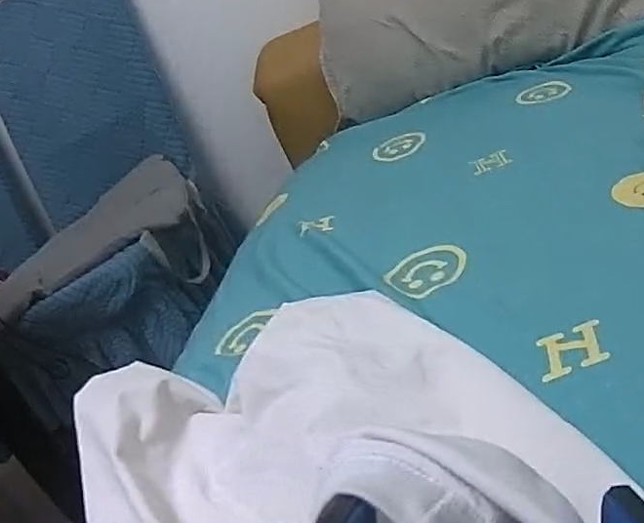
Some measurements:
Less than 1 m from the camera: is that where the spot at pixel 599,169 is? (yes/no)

yes

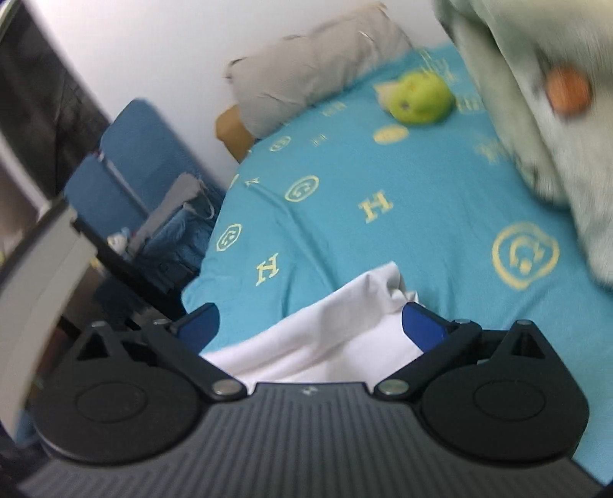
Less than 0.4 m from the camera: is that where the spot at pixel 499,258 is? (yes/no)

yes

